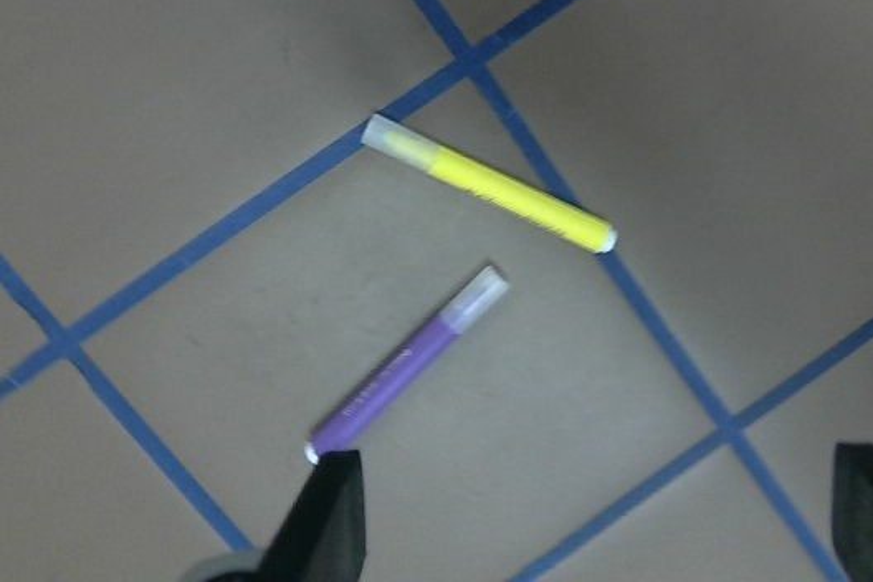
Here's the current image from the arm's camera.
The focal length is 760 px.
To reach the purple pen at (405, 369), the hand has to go left.
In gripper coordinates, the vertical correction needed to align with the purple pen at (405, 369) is 2.2 inches down.
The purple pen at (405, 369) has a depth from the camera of 14.9 inches.
